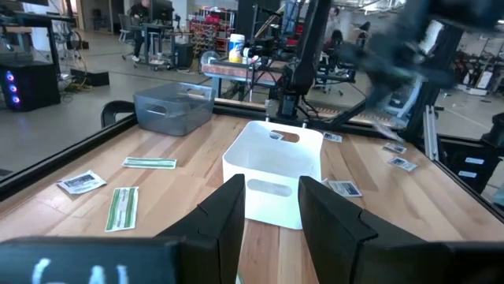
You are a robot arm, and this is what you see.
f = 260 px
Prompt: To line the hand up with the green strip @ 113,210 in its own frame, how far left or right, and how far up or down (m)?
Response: Left 0.20 m; down 0.14 m.

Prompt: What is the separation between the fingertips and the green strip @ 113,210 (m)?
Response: 0.31 m.

